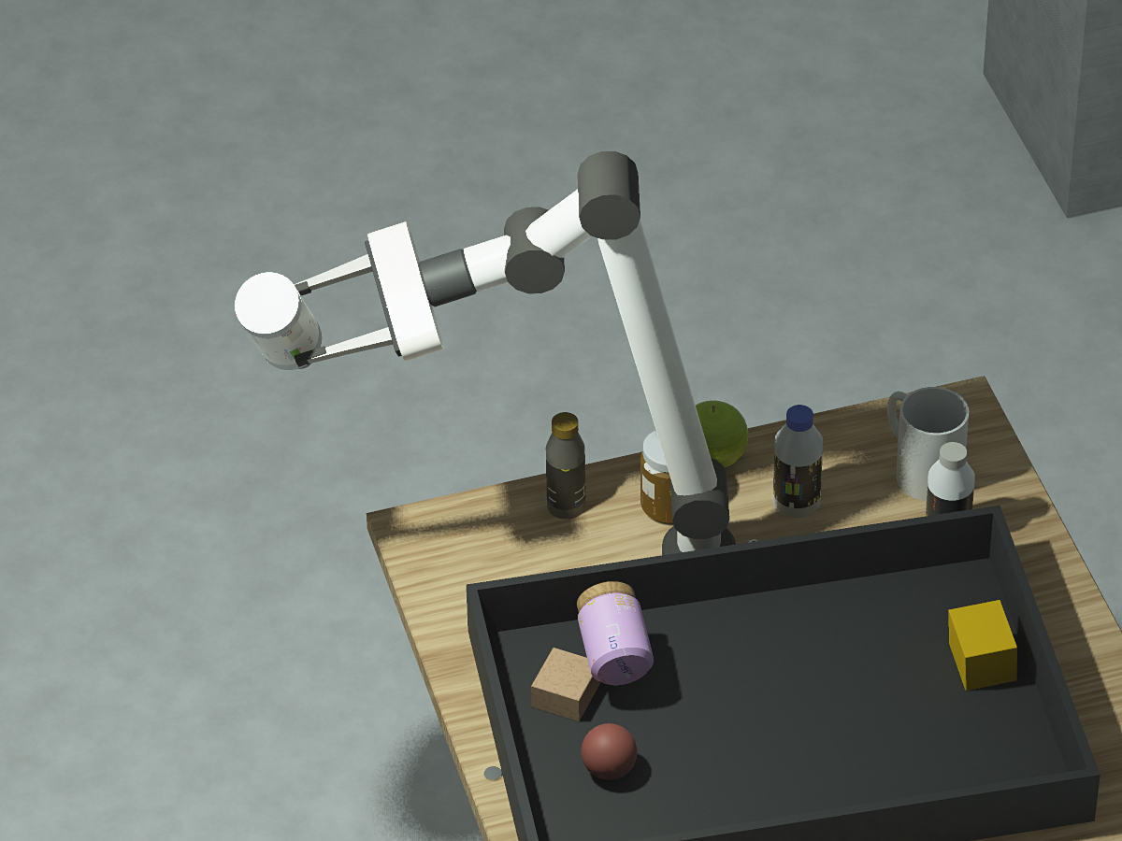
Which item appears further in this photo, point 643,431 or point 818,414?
point 643,431

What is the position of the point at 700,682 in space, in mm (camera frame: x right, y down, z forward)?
(152, 285, 4635)

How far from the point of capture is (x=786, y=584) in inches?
186.17

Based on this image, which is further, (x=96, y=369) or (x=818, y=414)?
(x=96, y=369)

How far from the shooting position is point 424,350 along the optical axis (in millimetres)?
4459

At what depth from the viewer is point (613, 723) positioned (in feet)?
15.074

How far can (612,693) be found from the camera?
4.625 metres

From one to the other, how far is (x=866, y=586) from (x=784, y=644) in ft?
0.416

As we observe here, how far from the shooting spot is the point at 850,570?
4733mm

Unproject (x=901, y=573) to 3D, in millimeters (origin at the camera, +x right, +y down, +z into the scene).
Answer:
(379, 170, 4748)

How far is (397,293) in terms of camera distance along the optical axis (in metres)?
4.470

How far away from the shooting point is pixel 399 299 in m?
4.468

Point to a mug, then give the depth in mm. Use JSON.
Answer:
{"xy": [925, 433], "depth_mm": 4759}

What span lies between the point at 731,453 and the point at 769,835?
0.579 metres

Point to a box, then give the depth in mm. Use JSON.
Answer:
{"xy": [564, 685], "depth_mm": 4588}

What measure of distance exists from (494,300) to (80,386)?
23.79 inches

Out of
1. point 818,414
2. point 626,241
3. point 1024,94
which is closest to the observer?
point 626,241

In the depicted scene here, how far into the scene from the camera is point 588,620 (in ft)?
15.033

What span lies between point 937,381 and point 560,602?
1437 millimetres
